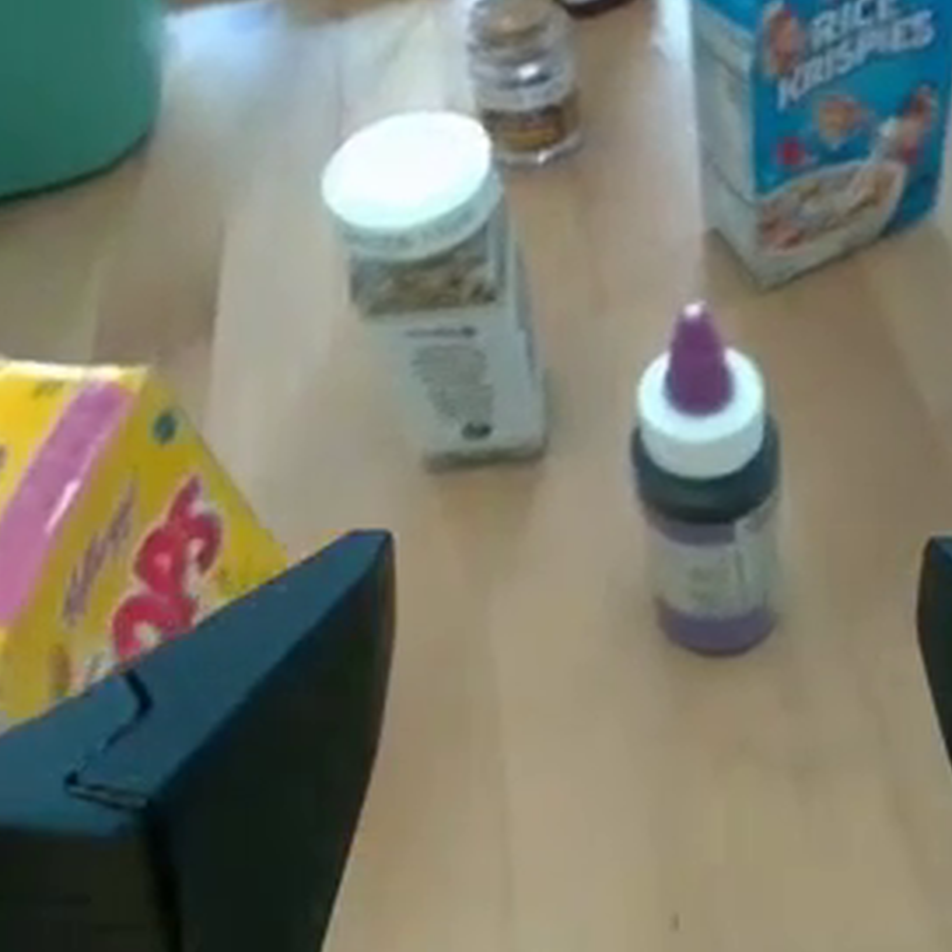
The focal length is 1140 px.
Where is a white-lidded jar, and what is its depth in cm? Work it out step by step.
Pixel: (432, 288)
Opposite edges: (357, 310), (520, 269)
Span in pixels = √((520 − 357)² + (310 − 269)²) = 168 px
Physical span ≈ 4.6 cm
Distance = focal length × physical span / span in pixels = 1140 × 4.6 / 168 = 31.2 cm
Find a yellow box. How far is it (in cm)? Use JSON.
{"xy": [43, 533], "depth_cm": 21.9}
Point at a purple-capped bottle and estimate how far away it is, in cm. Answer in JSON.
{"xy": [708, 488], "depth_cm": 25.4}
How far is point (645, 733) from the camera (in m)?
0.30
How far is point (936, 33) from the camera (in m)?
0.35
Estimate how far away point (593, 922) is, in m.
0.27
